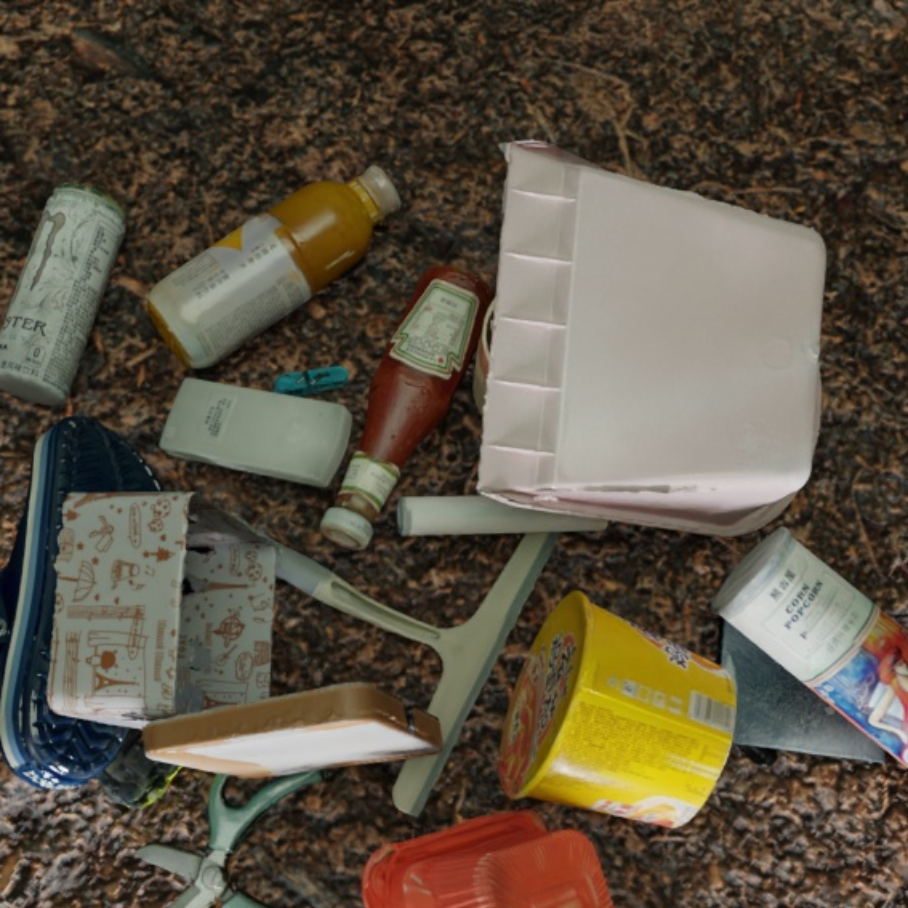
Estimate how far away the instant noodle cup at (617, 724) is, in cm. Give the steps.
Edges: (517, 682), (722, 770)
Real span across the line of sight ≈ 14.2 cm
Span in pixels = √((722 - 517)² + (770 - 682)²) = 223 px
Focal length ≈ 1470 px
Distance = focal length × real span / span in pixels = 1470 × 14.2 / 223 = 93.6 cm
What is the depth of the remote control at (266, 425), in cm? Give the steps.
Edges: (170, 411), (347, 448)
Real span across the line of sight ≈ 12.3 cm
Span in pixels = √((347 - 170)² + (448 - 411)²) = 181 px
Distance = focal length × real span / span in pixels = 1470 × 12.3 / 181 = 99.9 cm
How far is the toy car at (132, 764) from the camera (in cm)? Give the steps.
Edges: (200, 691), (115, 804)
Real span across the line of sight ≈ 9.4 cm
Span in pixels = √((200 - 115)² + (804 - 691)²) = 141 px
Distance = focal length × real span / span in pixels = 1470 × 9.4 / 141 = 98.0 cm
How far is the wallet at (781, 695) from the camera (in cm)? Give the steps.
Edges: (721, 626), (884, 760)
Real span across the line of sight ≈ 14.1 cm
Span in pixels = √((884 - 721)² + (760 - 626)²) = 211 px
Distance = focal length × real span / span in pixels = 1470 × 14.1 / 211 = 98.2 cm
